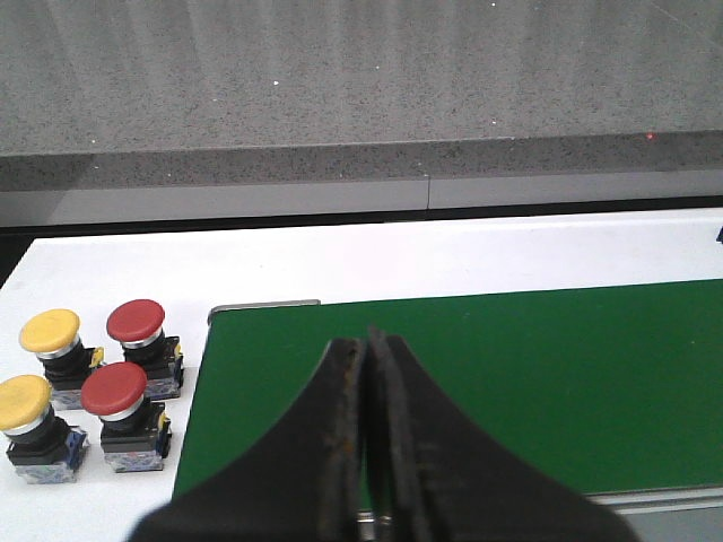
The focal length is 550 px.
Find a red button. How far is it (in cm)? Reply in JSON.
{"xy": [137, 318], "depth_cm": 38.3}
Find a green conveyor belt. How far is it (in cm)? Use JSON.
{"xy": [595, 383], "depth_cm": 33.9}
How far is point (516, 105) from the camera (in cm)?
58.2
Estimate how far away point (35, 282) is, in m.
0.528
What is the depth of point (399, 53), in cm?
71.1
